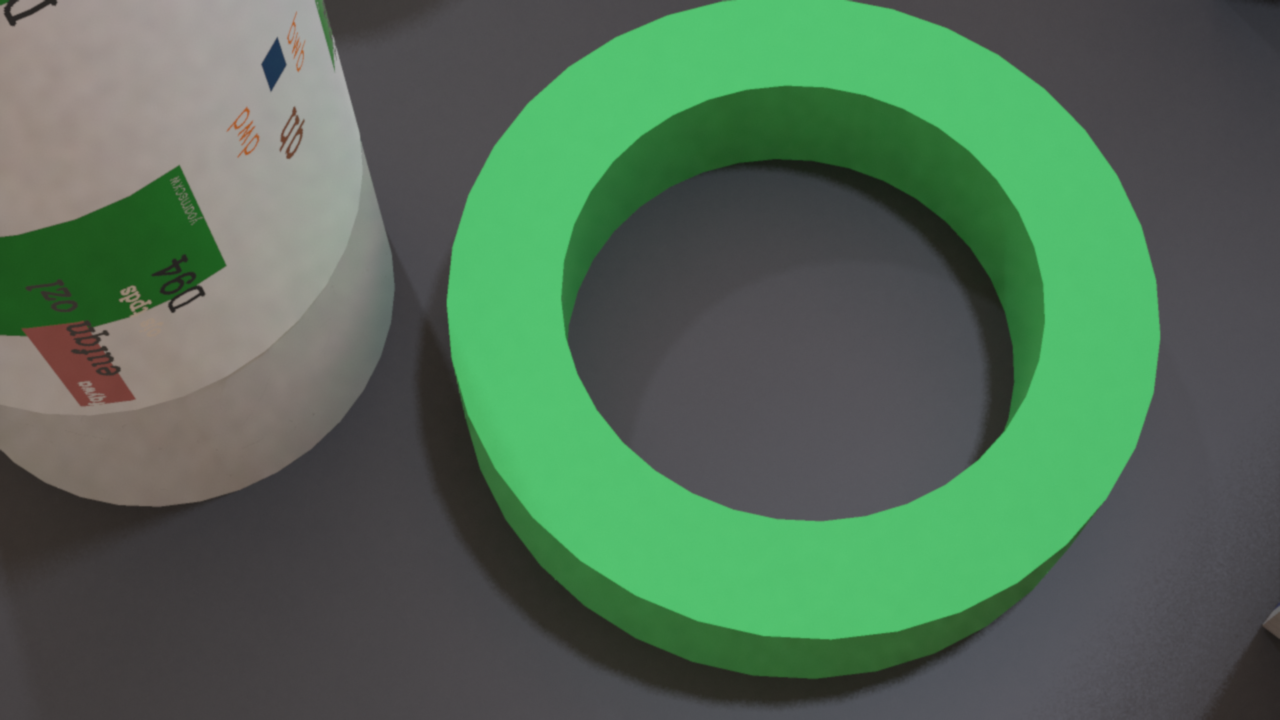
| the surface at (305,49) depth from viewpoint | 222 millimeters. |
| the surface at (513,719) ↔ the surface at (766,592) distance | 47 millimeters. |
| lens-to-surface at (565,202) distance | 282 millimeters. |
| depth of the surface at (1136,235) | 280 millimeters. |
